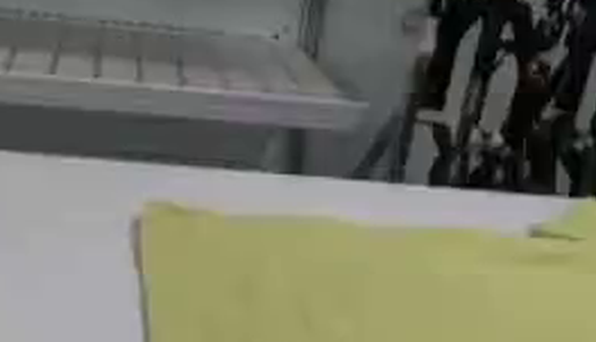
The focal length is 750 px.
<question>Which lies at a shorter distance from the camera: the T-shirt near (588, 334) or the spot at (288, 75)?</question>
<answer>T-shirt near (588, 334)</answer>
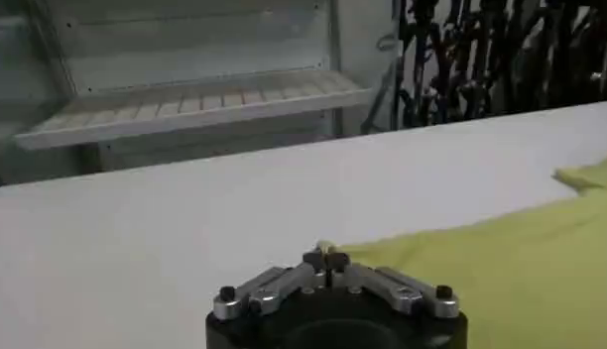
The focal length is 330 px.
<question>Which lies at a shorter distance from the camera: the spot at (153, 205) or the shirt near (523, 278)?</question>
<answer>shirt near (523, 278)</answer>
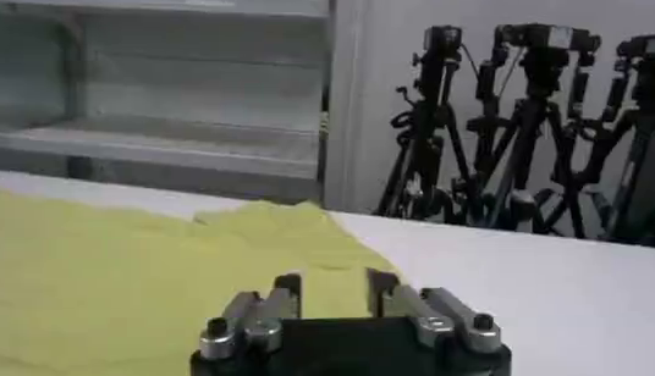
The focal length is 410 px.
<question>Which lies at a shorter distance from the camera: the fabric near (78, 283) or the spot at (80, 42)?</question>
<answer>fabric near (78, 283)</answer>
